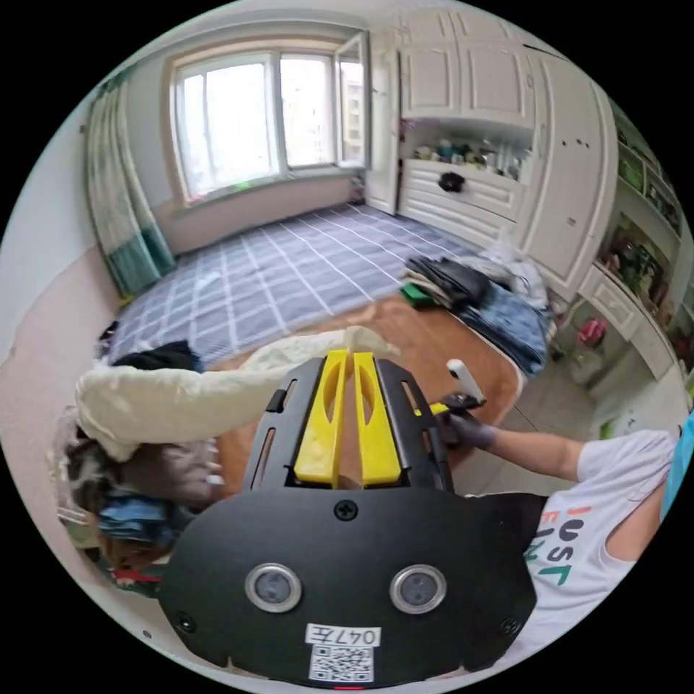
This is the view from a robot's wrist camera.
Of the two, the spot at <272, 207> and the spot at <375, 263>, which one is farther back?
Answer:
the spot at <272, 207>
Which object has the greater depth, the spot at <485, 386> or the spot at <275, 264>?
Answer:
the spot at <275, 264>
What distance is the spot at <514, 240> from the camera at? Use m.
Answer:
1.91 m
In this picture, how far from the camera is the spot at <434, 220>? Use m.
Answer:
2.83 m
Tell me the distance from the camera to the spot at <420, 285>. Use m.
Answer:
1.53 m
